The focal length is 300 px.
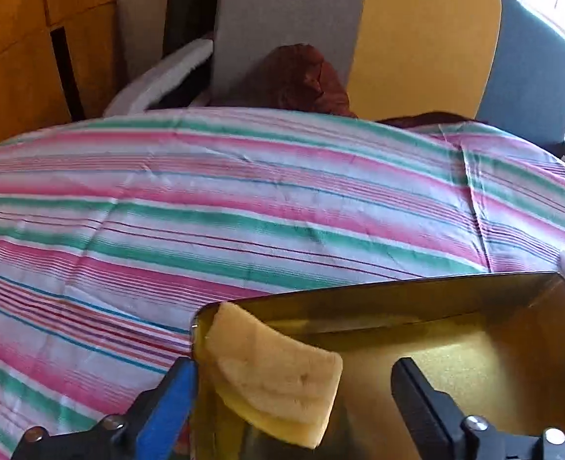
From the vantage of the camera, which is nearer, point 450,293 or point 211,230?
point 450,293

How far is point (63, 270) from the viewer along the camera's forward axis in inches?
8.16

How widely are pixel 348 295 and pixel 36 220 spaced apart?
315mm

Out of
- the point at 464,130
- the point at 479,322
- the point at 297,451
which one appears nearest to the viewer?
the point at 297,451

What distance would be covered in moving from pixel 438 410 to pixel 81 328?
222mm

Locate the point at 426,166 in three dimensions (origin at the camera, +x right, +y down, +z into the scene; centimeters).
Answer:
(16.5, -7.9, 31.8)

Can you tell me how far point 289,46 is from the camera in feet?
2.285

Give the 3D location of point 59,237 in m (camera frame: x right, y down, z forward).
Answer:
(-0.210, -0.002, 0.229)

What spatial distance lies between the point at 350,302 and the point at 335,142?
21.2 centimetres

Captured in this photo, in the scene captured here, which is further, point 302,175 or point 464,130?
point 464,130

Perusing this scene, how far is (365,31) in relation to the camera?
2.102 ft

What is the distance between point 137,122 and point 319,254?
29.4 cm

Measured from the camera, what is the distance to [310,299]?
0.512 ft

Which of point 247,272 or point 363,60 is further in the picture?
point 363,60

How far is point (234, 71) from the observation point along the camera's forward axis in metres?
0.762

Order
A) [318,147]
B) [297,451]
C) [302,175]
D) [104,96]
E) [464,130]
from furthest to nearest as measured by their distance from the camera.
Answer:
[104,96] → [464,130] → [318,147] → [302,175] → [297,451]

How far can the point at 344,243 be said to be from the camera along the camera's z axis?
9.32 inches

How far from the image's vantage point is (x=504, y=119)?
0.676 m

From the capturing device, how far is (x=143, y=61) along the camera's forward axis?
994 mm

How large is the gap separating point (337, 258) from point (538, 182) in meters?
0.337

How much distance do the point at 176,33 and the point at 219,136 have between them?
706 millimetres

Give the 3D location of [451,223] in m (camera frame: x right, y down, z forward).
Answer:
(0.165, -0.011, 0.264)

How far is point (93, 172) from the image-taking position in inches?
11.34
